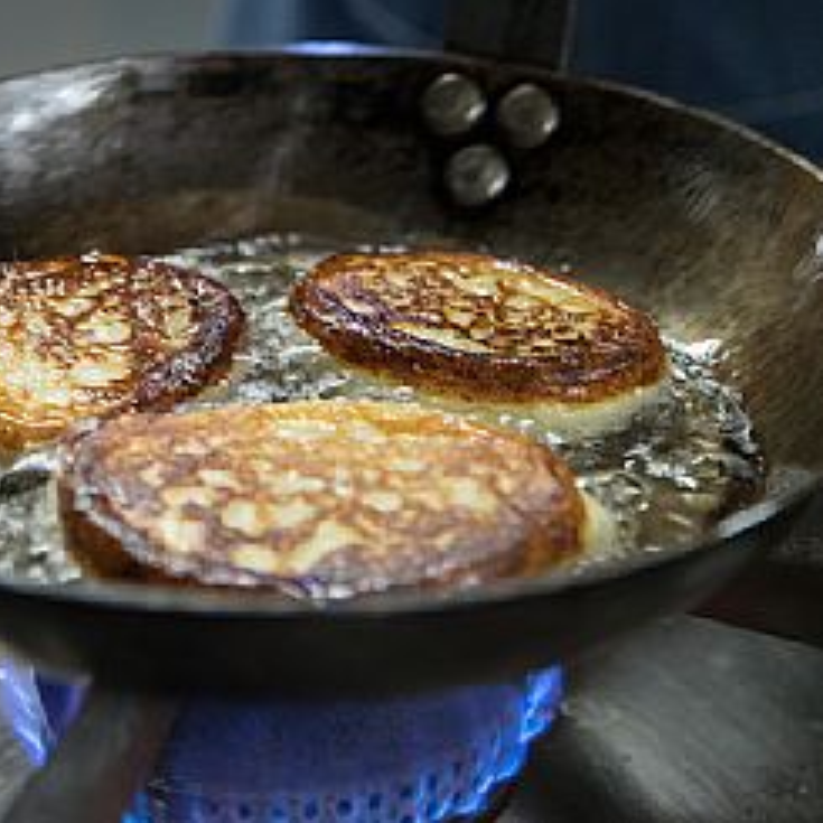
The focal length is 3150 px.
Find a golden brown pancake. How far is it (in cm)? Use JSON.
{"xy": [317, 502], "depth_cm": 65.8}
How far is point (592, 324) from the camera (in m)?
0.756
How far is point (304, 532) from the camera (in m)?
0.649
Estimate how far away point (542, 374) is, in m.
0.728
